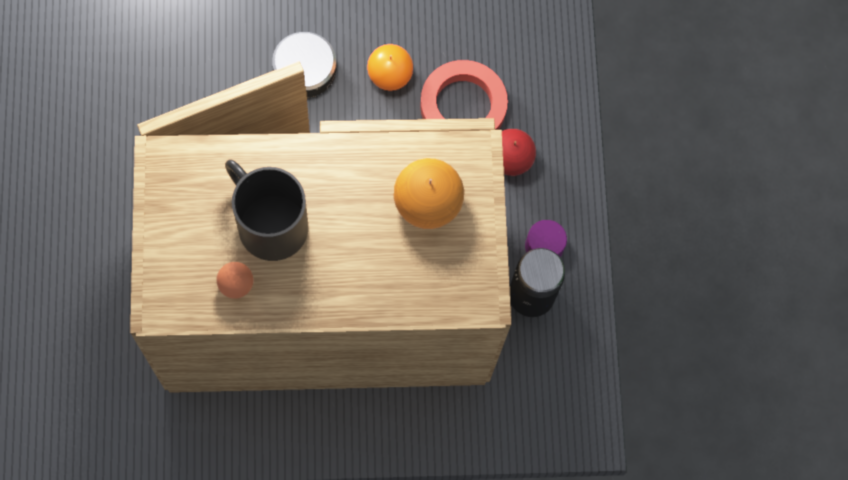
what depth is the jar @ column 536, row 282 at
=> 1.90 metres
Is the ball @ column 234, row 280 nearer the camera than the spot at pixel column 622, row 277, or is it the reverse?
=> the ball @ column 234, row 280
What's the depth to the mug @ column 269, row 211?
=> 1.72 metres
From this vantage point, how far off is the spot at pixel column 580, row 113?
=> 2.10 metres
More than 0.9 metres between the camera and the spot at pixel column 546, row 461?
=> yes
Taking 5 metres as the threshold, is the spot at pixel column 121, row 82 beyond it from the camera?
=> no
